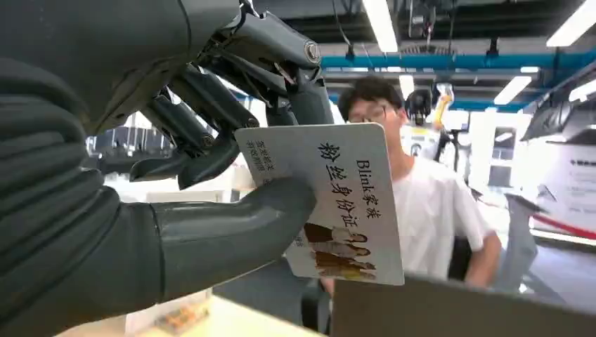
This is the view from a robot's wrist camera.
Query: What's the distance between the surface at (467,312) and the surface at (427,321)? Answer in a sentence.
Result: The Euclidean distance from the surface at (467,312) to the surface at (427,321) measures 3.4 cm.
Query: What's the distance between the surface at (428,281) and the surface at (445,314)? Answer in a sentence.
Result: The Euclidean distance from the surface at (428,281) to the surface at (445,314) measures 3.2 cm.
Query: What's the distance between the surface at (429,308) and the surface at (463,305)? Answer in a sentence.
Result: The Euclidean distance from the surface at (429,308) to the surface at (463,305) measures 2.7 cm.
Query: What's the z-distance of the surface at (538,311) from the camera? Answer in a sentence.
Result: Measured from the camera, the surface at (538,311) is 22.8 cm away.
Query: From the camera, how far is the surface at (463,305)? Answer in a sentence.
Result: Looking through the camera, the surface at (463,305) is about 24.6 cm away.
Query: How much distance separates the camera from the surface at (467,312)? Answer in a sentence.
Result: The distance between the lens and the surface at (467,312) is 24.6 cm.
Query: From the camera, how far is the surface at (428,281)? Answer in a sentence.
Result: From the viewpoint of this photo, the surface at (428,281) is 25.3 cm away.
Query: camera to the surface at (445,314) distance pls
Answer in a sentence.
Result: Looking through the camera, the surface at (445,314) is about 25.3 cm away.
